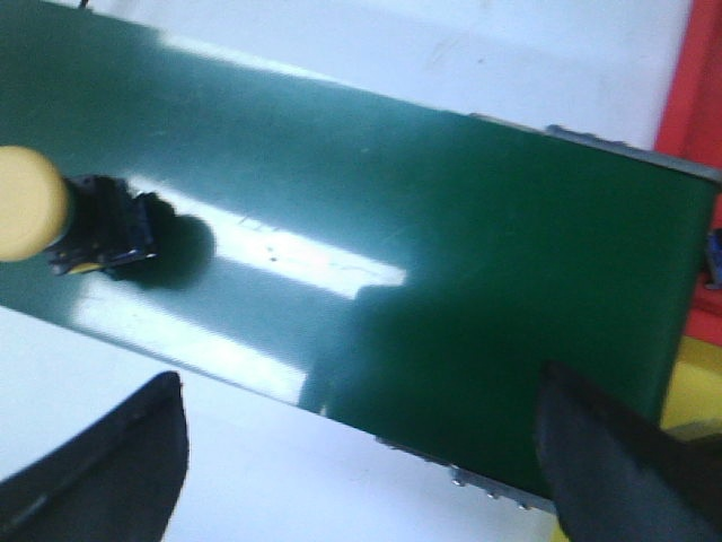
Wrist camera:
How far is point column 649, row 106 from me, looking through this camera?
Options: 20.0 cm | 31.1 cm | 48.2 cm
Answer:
31.1 cm
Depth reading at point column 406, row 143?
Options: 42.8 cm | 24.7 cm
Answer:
24.7 cm
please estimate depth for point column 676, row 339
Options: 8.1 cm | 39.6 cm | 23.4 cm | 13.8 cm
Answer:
23.4 cm
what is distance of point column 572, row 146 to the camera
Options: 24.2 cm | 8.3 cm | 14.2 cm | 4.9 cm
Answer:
24.2 cm
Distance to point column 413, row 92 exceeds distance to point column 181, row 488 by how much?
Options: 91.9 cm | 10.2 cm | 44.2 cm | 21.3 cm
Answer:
21.3 cm
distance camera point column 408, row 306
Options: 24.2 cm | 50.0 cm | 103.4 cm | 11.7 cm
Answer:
24.2 cm
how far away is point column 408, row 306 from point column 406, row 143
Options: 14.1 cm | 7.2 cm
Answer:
7.2 cm
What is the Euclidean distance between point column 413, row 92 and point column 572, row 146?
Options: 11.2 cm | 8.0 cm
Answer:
11.2 cm
